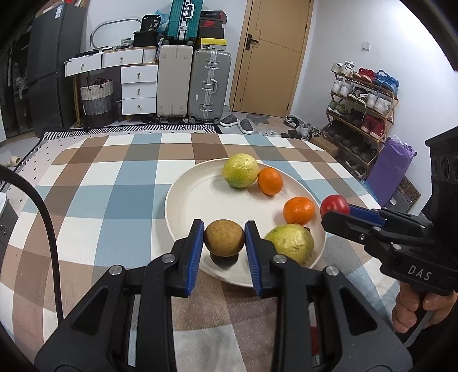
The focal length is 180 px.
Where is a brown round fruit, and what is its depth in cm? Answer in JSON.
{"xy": [224, 237], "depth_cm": 11.6}
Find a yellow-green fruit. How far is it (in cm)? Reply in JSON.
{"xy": [240, 170], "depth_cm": 26.2}
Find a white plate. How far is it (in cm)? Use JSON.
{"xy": [195, 200], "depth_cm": 25.2}
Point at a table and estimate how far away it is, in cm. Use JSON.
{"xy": [94, 183], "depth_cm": 24.7}
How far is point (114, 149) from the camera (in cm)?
33.6
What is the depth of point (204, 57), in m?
1.340
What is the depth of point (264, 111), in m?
2.499
